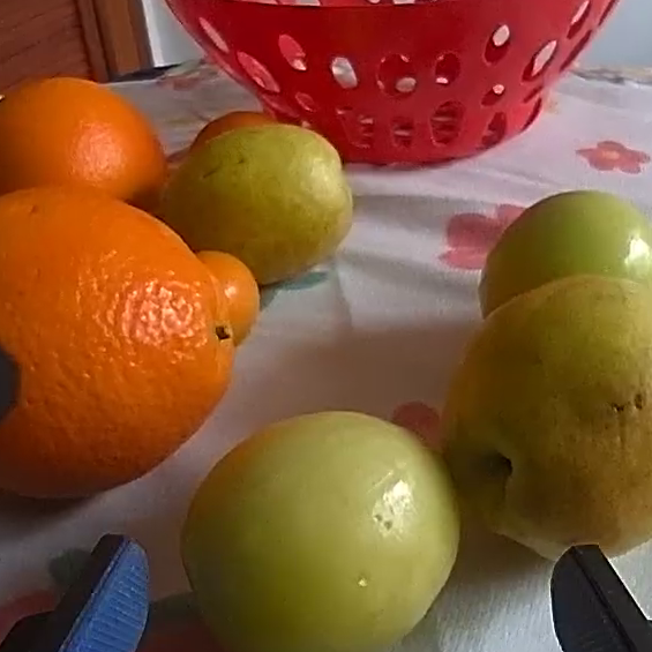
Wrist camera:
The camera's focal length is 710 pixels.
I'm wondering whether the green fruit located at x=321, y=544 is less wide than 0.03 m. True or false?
false
